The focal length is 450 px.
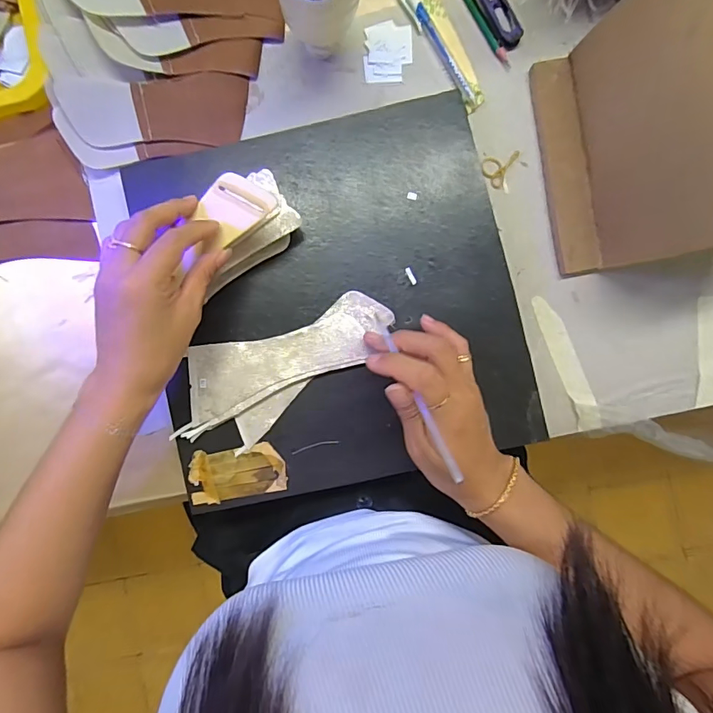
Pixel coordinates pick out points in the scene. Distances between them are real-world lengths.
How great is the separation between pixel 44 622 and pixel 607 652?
32.2 cm

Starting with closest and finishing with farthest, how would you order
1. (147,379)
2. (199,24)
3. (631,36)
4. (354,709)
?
(354,709) → (147,379) → (631,36) → (199,24)

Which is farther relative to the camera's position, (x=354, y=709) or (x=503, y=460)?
(x=503, y=460)

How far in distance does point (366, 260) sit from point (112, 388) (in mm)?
220

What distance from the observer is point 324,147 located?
37.5 centimetres

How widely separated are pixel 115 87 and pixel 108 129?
3.4 centimetres

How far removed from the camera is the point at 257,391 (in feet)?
1.208

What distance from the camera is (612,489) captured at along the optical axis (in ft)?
3.874

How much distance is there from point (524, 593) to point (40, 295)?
434mm

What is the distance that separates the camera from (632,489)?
3.884 feet

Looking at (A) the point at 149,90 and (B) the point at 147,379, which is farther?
(A) the point at 149,90

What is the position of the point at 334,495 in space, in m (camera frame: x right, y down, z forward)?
(-0.024, 0.131, 0.430)

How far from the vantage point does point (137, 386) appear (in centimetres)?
28.3

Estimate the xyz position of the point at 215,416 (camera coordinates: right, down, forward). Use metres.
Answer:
(-0.119, 0.049, 0.366)

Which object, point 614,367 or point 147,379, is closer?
point 147,379

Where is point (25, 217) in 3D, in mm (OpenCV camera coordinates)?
(-303, -128, 379)

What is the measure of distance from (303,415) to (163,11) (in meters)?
0.368

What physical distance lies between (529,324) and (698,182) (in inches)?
5.86

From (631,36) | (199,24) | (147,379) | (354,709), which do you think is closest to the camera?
(354,709)

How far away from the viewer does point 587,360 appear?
415 mm

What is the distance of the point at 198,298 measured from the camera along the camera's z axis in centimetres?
30.2

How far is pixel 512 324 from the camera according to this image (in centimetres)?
38.7

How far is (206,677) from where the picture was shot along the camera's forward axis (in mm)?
211
